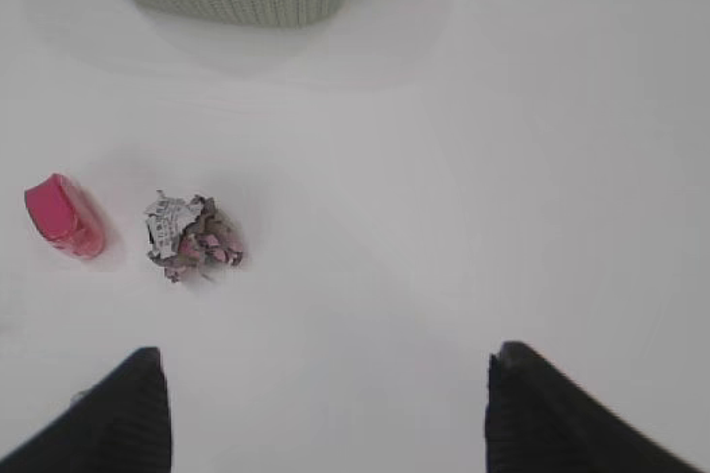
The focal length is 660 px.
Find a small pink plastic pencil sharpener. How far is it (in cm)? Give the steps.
Pixel: (63, 216)
Opposite edges: (43, 184), (90, 257)
Size in the image = √((90 − 43)² + (257 − 184)²) = 87 px
Real size ≈ 4.0 cm
Depth = focal length × real size ÷ size in the image = 660 × 4.0 ÷ 87 = 30.3 cm
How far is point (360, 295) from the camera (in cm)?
32.3
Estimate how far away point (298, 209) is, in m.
0.333
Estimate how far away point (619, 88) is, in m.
0.345
